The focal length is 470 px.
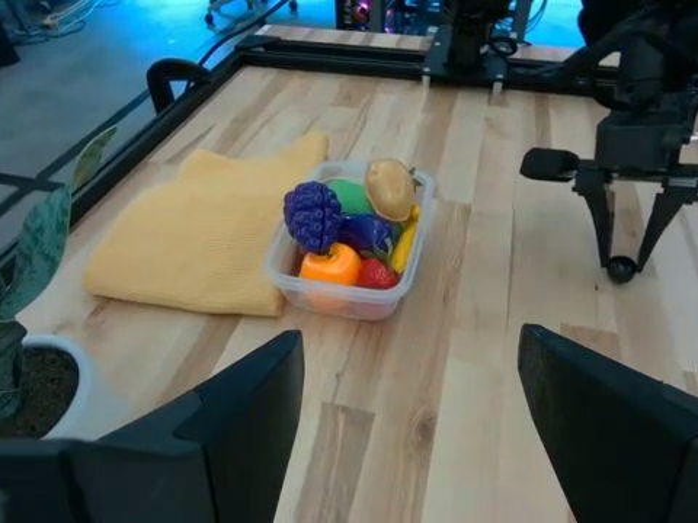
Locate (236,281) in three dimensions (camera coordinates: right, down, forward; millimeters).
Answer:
(-98, 17, 414)

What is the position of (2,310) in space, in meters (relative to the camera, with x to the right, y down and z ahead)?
(-0.159, 0.022, 0.219)

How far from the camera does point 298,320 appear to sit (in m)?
0.40

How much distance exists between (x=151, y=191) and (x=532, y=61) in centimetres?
60.2

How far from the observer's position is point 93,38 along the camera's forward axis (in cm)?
346.6

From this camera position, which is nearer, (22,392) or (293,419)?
(293,419)

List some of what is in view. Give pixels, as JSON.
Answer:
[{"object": "clear tupperware", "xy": [349, 295]}]

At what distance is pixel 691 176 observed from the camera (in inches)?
14.27

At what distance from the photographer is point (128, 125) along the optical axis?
252.8 cm

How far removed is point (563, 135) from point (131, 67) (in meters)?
3.17

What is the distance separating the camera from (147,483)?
0.05 meters

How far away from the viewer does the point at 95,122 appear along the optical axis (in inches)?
100.56

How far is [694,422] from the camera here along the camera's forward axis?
6.0 cm

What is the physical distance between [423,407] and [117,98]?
2991 mm

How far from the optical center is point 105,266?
422mm

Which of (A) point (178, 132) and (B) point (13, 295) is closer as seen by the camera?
(B) point (13, 295)

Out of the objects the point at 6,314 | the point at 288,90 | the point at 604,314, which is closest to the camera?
the point at 6,314

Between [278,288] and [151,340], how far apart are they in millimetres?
112
